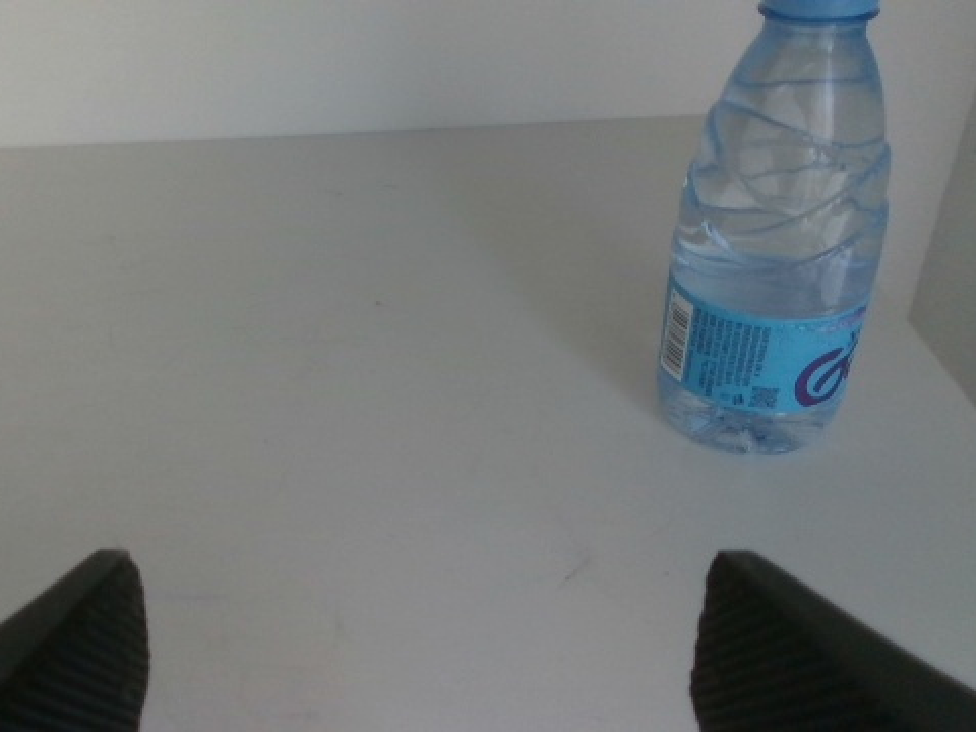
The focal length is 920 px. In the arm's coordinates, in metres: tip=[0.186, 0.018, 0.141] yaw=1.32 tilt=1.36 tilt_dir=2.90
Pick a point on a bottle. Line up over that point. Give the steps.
Bottle: pixel (779, 230)
Going straight down, the gripper lands: below the image
Gap right in the image ≈ 0.116 m
Gap up in the image ≈ 0.179 m
Image right, in the arm's axes = (cos(yaw), sin(yaw)) = (cos(1.32), sin(1.32)) = (0.248, 0.969)
Image up, in the arm's axes = (-sin(yaw), cos(yaw)) = (-0.969, 0.248)
Move = gap right × image right + gap up × image up = 0.116 × (0.248, 0.969) + 0.179 × (-0.969, 0.248) = (-0.145, 0.157) m
New position = tip + move = (0.186, 0.018) + (-0.145, 0.157) = (0.041, 0.175) m
Length of the move = √((-0.145)² + 0.157²) = 0.214 m
Lined up to begin with (within 0.02 m)? 0.214 ≥ 0.02, so no
